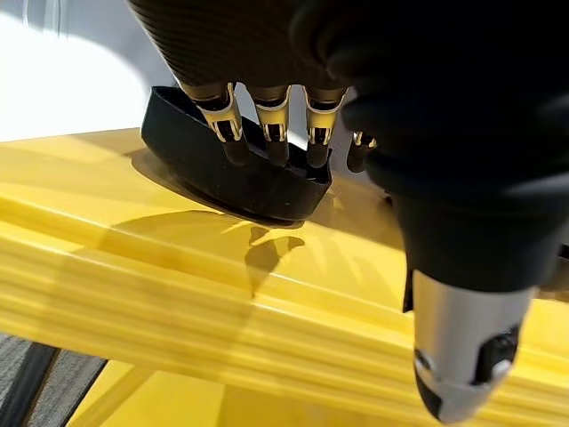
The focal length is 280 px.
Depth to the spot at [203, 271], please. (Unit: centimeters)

Its depth is about 13.1 cm.

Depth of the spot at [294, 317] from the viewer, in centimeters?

The depth is 12.8 cm.

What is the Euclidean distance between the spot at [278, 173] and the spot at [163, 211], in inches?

The distance is about 3.2 in.

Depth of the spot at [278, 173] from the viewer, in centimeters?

Approximately 20.0 cm.

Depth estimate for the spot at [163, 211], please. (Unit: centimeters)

Depth: 15.5 cm.

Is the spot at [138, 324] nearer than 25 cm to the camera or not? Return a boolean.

True

